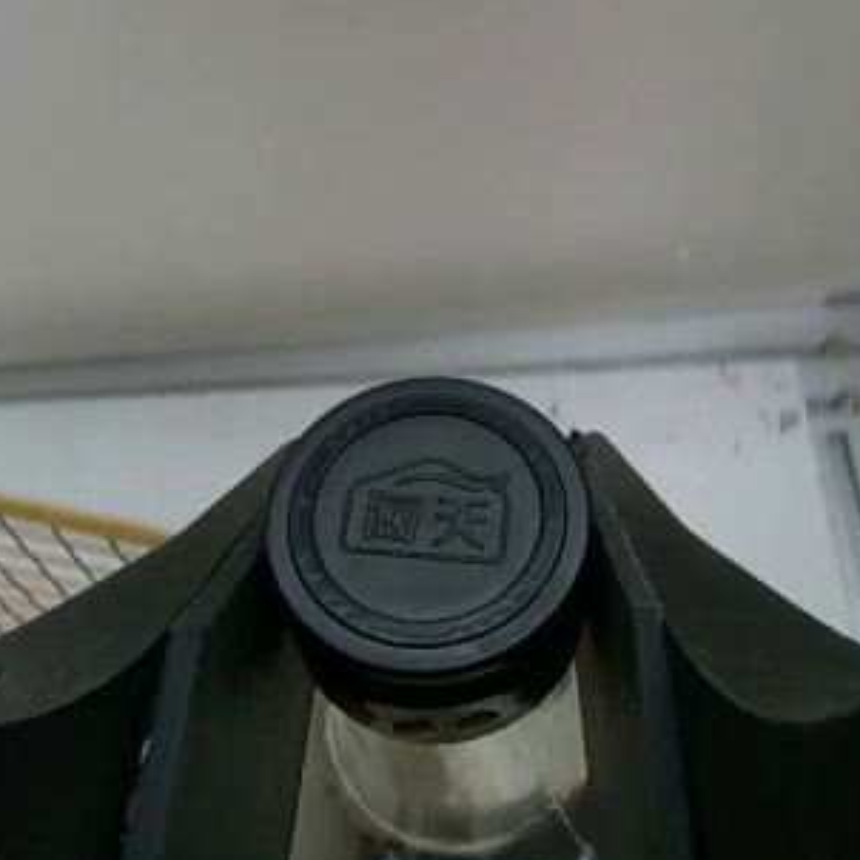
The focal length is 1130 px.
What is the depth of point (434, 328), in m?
0.54
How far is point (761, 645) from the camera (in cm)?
8.0
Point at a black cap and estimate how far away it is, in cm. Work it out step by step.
Position in the image: (431, 522)
Edges: (428, 380), (428, 736)
Apparent size = 736 - 380 = 356 px
Physical size ~ 3.5 cm
Distance = focal length * physical size / apparent size = 1130 * 3.5 / 356 = 11.1 cm
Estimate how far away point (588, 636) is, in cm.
12.0
